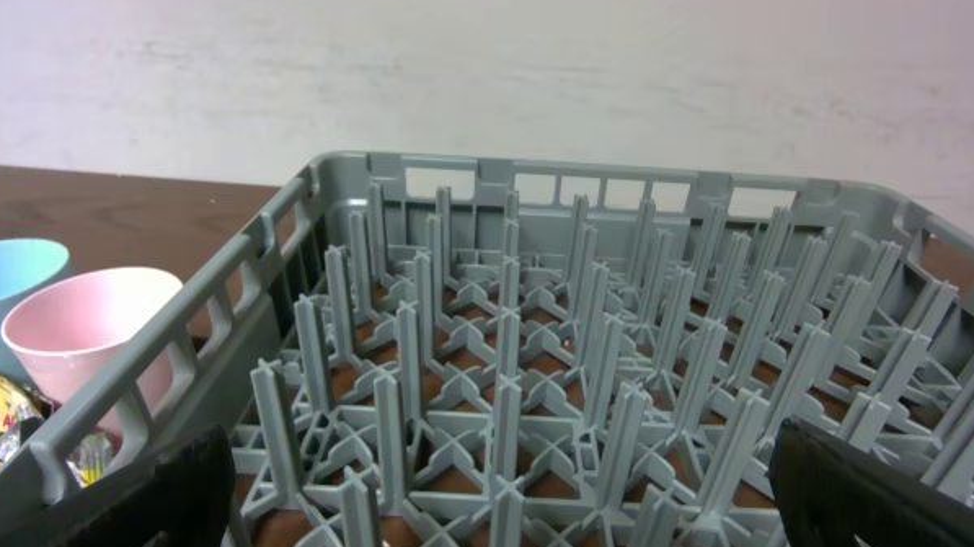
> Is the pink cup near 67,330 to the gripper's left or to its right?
Should be left.
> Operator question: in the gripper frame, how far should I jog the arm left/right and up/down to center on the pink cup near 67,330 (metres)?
Shift 0.234 metres to the left and 0.073 metres down.
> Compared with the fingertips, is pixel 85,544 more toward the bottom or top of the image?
Pixel 85,544 is nearer the bottom of the image than the fingertips.
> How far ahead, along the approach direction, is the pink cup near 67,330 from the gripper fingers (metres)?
0.169 metres along the approach axis.
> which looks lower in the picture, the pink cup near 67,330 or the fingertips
The fingertips are lower in the picture.
